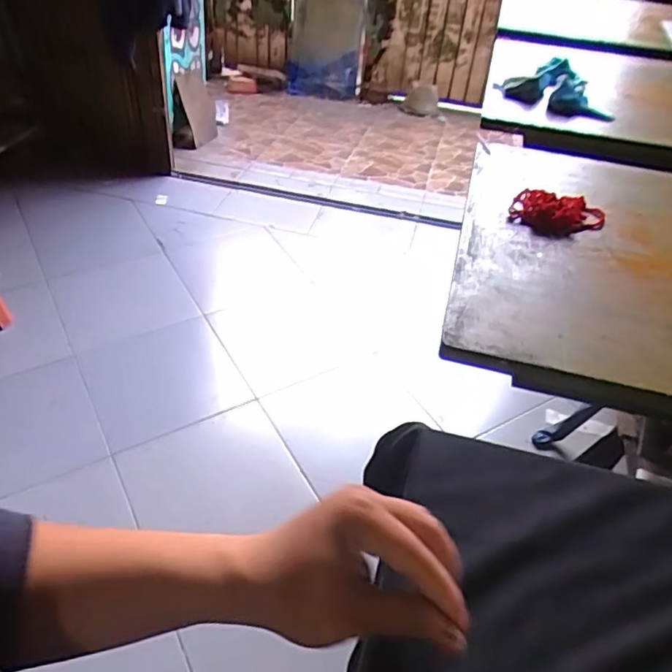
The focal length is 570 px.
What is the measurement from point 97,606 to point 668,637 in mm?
288

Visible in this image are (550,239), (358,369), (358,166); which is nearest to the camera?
(550,239)

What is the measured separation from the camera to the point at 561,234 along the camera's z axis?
0.574 metres

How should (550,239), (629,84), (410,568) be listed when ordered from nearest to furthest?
1. (410,568)
2. (550,239)
3. (629,84)

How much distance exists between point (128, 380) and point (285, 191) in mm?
1131

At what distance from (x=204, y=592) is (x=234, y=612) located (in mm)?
17

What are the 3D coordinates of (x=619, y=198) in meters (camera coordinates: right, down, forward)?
(0.315, -0.153, 0.632)

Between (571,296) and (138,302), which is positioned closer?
(571,296)

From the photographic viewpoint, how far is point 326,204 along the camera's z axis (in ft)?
7.488

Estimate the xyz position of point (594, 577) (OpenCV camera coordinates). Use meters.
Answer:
(0.145, 0.135, 0.319)

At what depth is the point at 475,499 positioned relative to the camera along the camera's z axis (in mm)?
350

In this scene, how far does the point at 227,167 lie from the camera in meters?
2.546

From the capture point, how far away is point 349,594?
253 millimetres

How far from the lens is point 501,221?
588 mm

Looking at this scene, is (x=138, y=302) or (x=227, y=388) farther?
(x=138, y=302)

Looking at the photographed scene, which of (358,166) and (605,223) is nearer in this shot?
(605,223)

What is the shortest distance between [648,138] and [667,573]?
652mm

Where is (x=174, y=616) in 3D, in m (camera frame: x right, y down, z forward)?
(-0.077, 0.134, 0.271)

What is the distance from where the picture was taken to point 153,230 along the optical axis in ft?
7.002

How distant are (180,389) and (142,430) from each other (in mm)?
154

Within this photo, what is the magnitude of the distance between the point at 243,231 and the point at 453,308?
1.808m

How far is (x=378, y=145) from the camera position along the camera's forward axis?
2.727 metres

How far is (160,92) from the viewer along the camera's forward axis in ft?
7.236
